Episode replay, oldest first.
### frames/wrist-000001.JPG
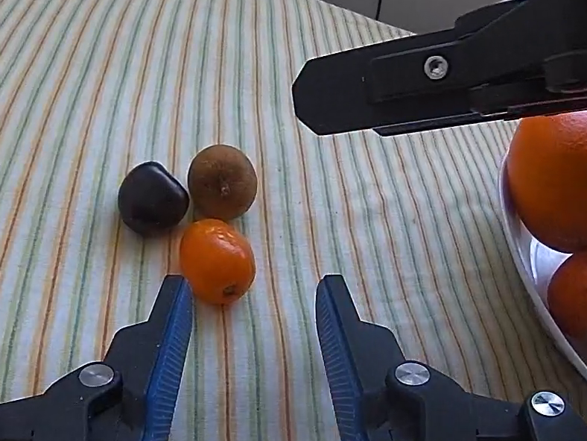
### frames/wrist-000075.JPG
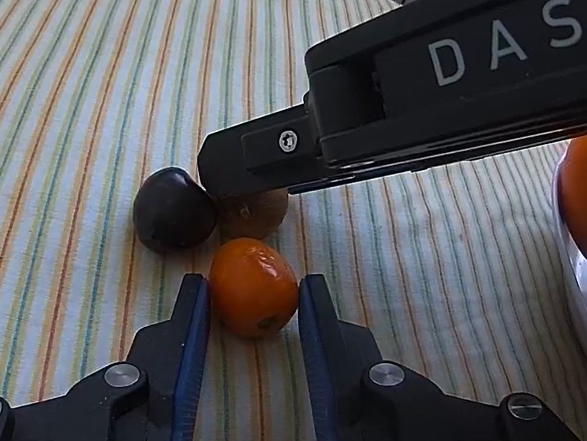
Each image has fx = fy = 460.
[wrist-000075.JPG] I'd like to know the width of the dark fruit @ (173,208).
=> 2.4cm
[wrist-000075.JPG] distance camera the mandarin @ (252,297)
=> 11.1cm
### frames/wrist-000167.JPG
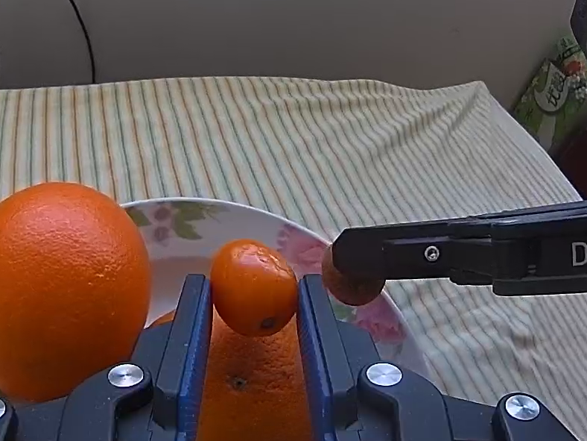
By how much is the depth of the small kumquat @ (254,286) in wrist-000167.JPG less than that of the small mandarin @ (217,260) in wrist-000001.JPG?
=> 2.6cm
